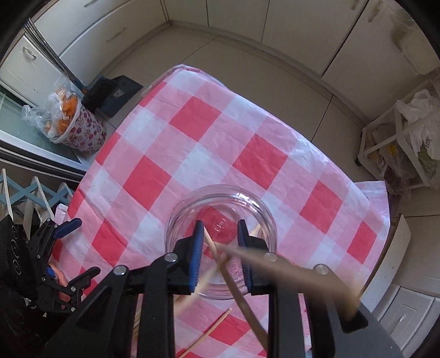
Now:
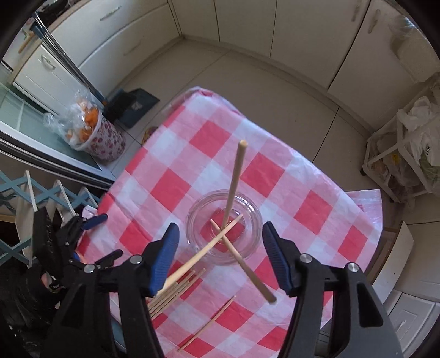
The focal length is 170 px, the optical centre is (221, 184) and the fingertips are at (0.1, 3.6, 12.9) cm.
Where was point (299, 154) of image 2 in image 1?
[303, 138]
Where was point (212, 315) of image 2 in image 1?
[205, 329]
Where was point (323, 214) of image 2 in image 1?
[332, 209]
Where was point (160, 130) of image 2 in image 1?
[136, 111]
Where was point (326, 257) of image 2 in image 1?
[335, 259]
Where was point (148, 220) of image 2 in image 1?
[121, 220]
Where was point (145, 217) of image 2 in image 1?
[117, 217]
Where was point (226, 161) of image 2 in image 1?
[215, 144]
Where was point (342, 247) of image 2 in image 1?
[351, 247]
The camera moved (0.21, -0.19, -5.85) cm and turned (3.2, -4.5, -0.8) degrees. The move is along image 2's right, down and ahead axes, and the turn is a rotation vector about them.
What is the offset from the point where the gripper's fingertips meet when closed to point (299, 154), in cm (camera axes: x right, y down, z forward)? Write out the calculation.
Match in image 1: (303, 138)
Lens distortion: too large to triangulate
Depth by eye ≈ 27.1 cm
Right of the camera ≈ 13.6 cm
Down from the camera ≈ -5.2 cm
Offset = (right, down, depth) - fingertips = (13.6, -5.2, 27.1) - (0.1, 3.6, 12.9) = (13.5, -8.8, 14.2) cm
Would closing now pinch that exact spot? no
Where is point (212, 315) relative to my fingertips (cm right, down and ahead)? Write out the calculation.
Match in image 1: (205, 329)
Lens distortion: too large to triangulate
Depth by eye ≈ 23.1 cm
Right of the camera ≈ -1.5 cm
Down from the camera ≈ 22.9 cm
Offset = (right, down, depth) - fingertips = (-1.5, 22.9, 23.1) - (0.1, 3.6, 12.9) = (-1.6, 19.3, 10.2) cm
Would closing now pinch that exact spot? no
